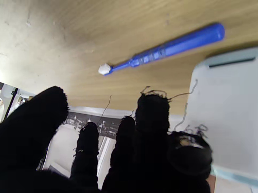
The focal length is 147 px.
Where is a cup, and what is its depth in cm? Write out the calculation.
Pixel: (240, 112)
Edge pixels: (232, 51), (232, 180)
Size in pixels = 180 - 51 = 129 px
Physical size ≈ 11.6 cm
Depth = focal length · physical size / size in pixels = 147 · 11.6 / 129 = 13.2 cm
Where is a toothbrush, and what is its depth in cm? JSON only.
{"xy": [162, 49], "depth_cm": 16.1}
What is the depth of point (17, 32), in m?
0.224
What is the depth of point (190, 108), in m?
0.159
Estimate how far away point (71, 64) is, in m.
0.295
